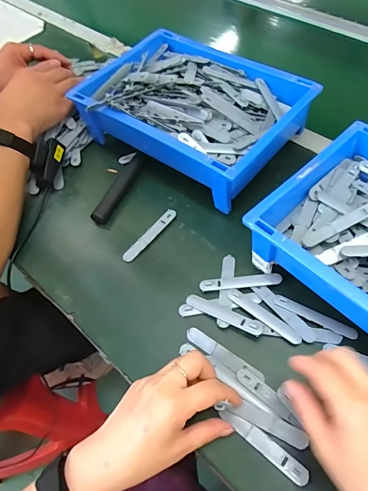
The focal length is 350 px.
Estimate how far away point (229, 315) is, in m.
0.39
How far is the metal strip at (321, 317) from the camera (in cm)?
38.7
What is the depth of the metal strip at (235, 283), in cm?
41.3
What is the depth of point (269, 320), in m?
0.39
